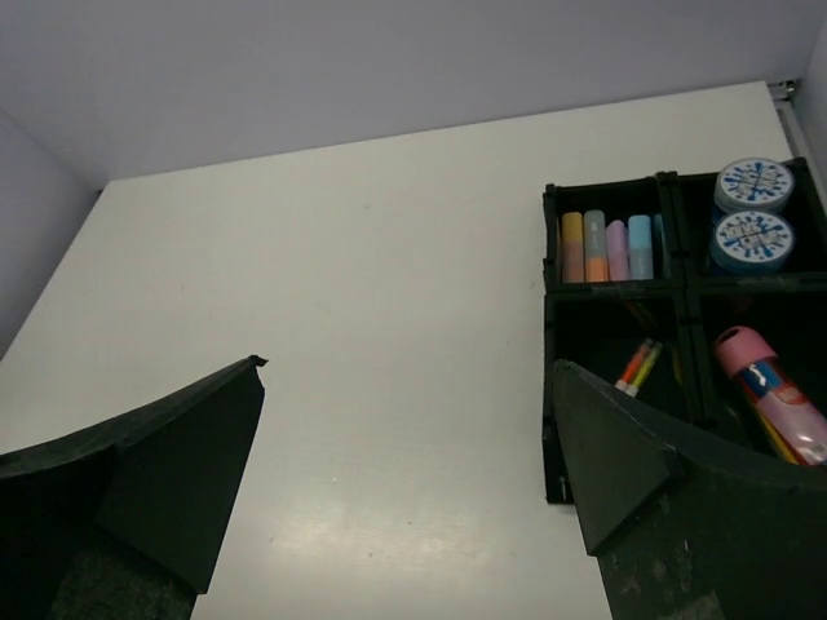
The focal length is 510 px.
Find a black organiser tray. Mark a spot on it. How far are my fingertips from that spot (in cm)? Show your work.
Where the fingertips would meet: at (405, 371), depth ≈ 14.9 cm
Black organiser tray: at (641, 196), depth ≈ 55.9 cm
Ahead = object depth - fingertip depth = 55.9 - 14.9 = 41.0 cm
Right of the fingertips ≈ 24.6 cm
Down from the fingertips ≈ -14.0 cm
Distance = √(ahead² + right² + down²) = √(41.0² + 24.6² + (-14.0)²) = 49.8 cm
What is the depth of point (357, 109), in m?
0.77
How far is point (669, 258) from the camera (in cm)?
45.8
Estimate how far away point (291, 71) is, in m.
0.72
